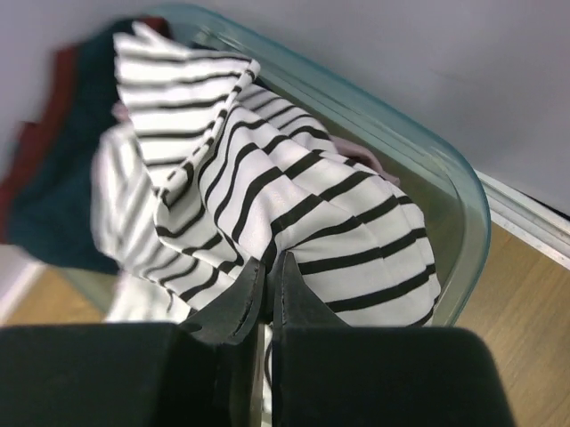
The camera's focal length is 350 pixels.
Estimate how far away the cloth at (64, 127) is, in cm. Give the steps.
Actual span ≈ 18.1 cm
Edges: (56, 265), (69, 46)
Span in pixels = √((69 − 56)² + (265 − 46)²) = 219 px
Depth = focal length × actual span / span in pixels = 350 × 18.1 / 219 = 28.9 cm
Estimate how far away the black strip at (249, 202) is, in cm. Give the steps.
Actual span ≈ 3.6 cm
Edges: (231, 232), (273, 167)
Span in pixels = √((273 − 231)² + (232 − 167)²) = 77 px
Depth = focal length × actual span / span in pixels = 350 × 3.6 / 77 = 16.4 cm
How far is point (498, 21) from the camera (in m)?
0.19
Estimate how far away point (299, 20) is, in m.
0.30
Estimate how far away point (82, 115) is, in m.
0.30
